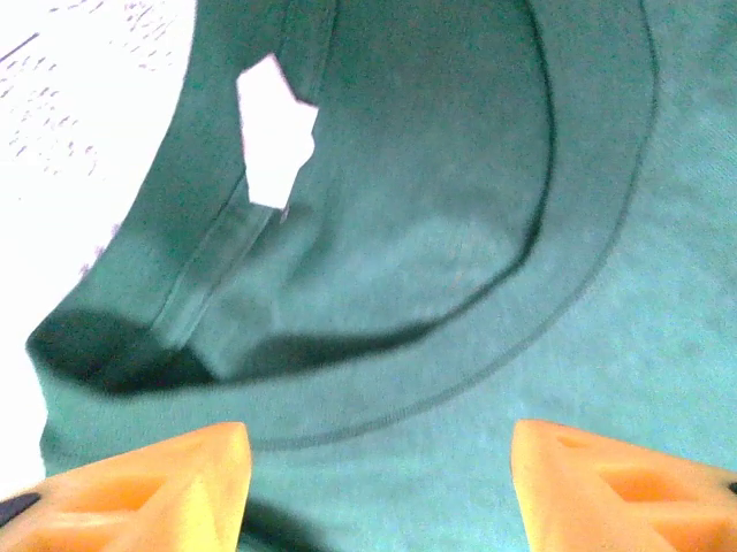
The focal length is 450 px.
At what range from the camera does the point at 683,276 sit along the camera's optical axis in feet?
0.452

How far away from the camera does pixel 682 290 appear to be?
140 millimetres

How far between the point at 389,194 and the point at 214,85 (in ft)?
0.166

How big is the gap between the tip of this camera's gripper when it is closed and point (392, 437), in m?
0.064

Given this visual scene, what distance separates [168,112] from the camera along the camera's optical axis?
0.108 meters

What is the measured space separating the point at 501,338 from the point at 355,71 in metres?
0.089

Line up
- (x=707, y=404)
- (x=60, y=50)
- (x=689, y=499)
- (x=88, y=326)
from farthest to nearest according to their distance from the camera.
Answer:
(x=707, y=404)
(x=88, y=326)
(x=60, y=50)
(x=689, y=499)

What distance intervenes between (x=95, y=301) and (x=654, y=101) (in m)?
0.161

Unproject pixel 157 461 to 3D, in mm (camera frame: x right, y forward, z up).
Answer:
(-35, 72, -30)

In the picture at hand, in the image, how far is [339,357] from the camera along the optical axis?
0.456 ft

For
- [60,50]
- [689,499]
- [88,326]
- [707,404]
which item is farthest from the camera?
[707,404]

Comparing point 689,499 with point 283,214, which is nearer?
point 689,499

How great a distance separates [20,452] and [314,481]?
96mm

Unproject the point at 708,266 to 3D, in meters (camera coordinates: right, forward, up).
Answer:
(0.104, 0.137, 0.003)

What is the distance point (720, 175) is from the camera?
126 mm

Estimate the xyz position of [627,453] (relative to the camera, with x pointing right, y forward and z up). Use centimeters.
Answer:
(4.2, 7.2, -2.9)

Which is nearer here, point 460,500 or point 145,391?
point 145,391

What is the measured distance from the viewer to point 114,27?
0.100 metres

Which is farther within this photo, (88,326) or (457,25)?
(88,326)

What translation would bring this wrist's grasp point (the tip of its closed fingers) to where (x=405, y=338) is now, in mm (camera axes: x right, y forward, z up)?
(9, 45, 15)

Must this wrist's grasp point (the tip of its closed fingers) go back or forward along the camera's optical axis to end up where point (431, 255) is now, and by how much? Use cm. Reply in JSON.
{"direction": "forward", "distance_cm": 3.5}

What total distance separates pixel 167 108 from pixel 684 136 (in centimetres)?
13.5

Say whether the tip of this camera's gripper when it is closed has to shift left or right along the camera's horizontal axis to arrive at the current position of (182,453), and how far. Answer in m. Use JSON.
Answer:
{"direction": "left", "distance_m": 0.034}

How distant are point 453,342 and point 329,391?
0.139ft

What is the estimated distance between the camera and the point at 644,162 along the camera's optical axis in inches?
4.83

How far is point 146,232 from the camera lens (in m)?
0.119

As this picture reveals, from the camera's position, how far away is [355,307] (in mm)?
133
